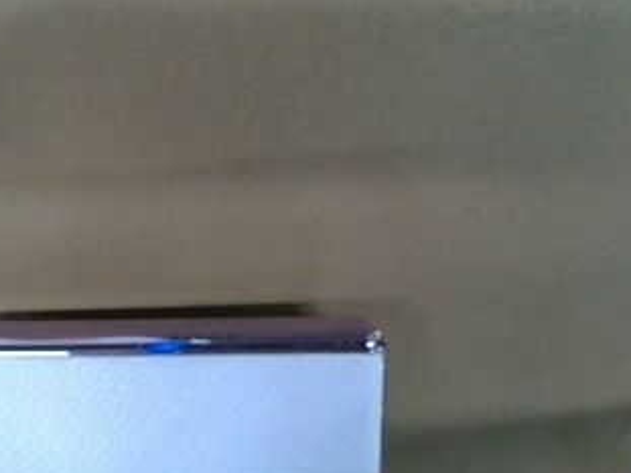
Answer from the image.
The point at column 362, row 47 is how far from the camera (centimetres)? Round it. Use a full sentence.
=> Along the camera's viewing axis, the point at column 362, row 47 is 14 centimetres out.
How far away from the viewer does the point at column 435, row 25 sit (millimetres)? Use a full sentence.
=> Seen from the camera, the point at column 435, row 25 lies at a depth of 145 millimetres.
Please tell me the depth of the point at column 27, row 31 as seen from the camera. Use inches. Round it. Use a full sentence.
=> The point at column 27, row 31 sits 5 inches from the camera.
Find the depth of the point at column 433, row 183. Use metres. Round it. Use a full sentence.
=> The distance from the camera to the point at column 433, row 183 is 0.15 metres.
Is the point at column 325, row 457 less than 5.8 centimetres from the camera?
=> No.
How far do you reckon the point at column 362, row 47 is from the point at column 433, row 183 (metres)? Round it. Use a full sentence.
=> From the point at column 362, row 47 to the point at column 433, row 183 it is 0.03 metres.
